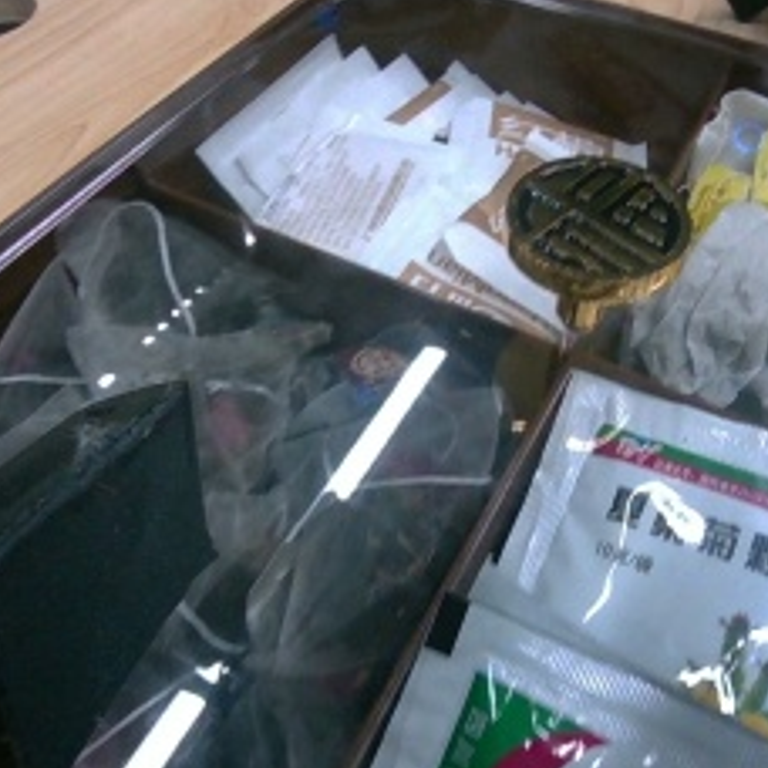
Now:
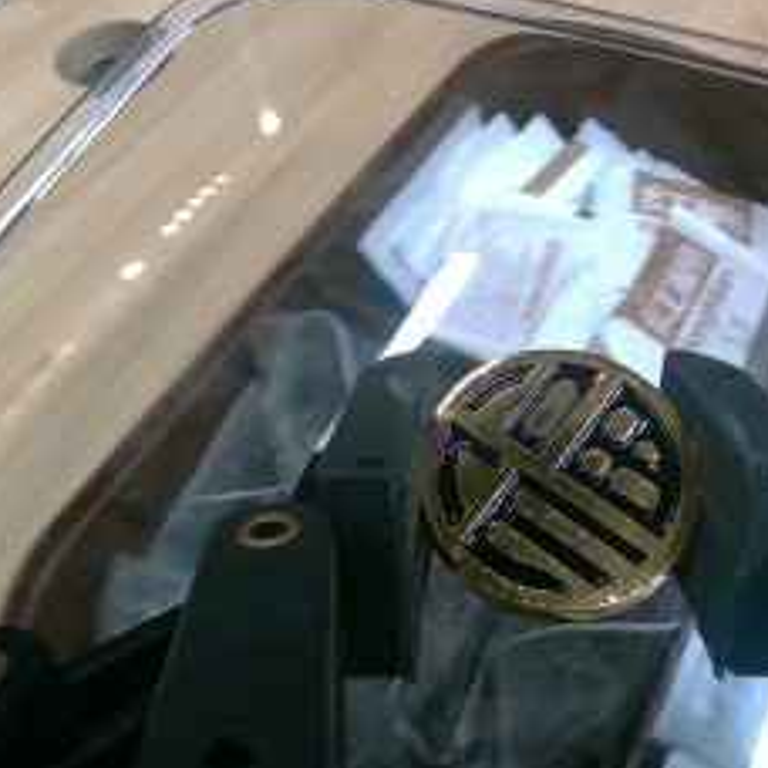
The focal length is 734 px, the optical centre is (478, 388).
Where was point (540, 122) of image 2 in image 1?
[404, 62]
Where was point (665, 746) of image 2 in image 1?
[466, 599]
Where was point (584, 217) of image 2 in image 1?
[441, 142]
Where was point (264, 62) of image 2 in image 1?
[143, 27]
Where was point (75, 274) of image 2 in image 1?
out of view
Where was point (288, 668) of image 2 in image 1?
on the gripper
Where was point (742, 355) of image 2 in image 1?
hidden
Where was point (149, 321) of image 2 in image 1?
out of view
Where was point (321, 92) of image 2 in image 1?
[199, 54]
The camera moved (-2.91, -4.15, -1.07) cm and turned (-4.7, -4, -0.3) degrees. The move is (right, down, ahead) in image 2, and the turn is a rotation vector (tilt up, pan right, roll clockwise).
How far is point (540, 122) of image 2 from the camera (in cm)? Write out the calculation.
Same point in image 1: (404, 62)
Lens distortion: small
With the camera's turn undone = (404, 62) rotated by (4.7, 4, 0.3) degrees = (455, -12)
Shift in y = -12 - 122 = -134 px
Pixels from centre = -12 - 388 = -400 px
Depth = (focal length × move down - pixels from centre × move ahead) / shift = (734 × (-4.15) - (-400) × (-1.07)) / (-134) = (-3046.1 - 428) / (-134) = -3474.1 / (-134) = 25.9 cm
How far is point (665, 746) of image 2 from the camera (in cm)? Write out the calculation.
Same point in image 1: (466, 599)
Lens distortion: small
With the camera's turn undone = (466, 599) rotated by (4.7, 4, 0.3) degrees = (516, 535)
Shift in y = 535 - 746 = -211 px
Pixels from centre = 535 - 388 = 147 px
Depth = (focal length × move down - pixels from centre × move ahead) / shift = (734 × (-4.15) - 147 × (-1.07)) / (-211) = (-3046.1 - (-157.29)) / (-211) = -2888.81 / (-211) = 13.7 cm
